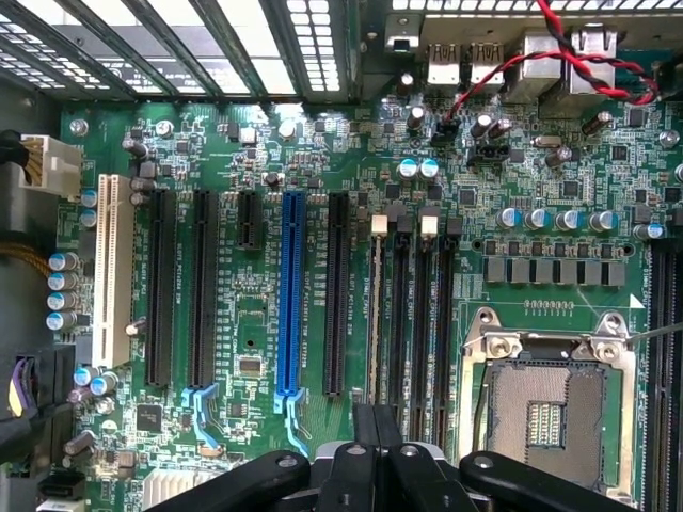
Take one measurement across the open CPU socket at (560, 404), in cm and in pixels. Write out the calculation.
Actual size ≈ 7.6 cm
Edge pixels: (461, 400), (633, 407)
Size in pixels = √((633 − 461)² + (407 − 400)²) = 172 px
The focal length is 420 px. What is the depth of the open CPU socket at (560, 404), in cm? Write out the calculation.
Depth = focal length × actual size ÷ size in pixels = 420 × 7.6 ÷ 172 = 18.6 cm
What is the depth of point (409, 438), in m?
0.189
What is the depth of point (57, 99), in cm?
19.7
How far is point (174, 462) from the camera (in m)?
0.197
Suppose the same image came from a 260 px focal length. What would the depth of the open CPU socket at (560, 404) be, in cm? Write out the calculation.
Depth = focal length × actual size ÷ size in pixels = 260 × 7.6 ÷ 172 = 11.5 cm
